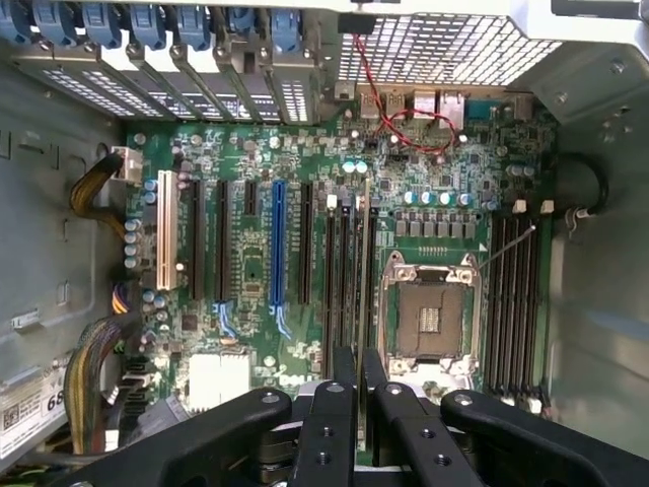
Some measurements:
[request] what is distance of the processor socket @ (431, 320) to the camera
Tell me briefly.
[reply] The camera is 30.1 centimetres from the processor socket @ (431, 320).
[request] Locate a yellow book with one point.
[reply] This image doesn't seem to have a yellow book in it.
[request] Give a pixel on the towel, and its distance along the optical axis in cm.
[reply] I can't tell, because I don't see any towel.
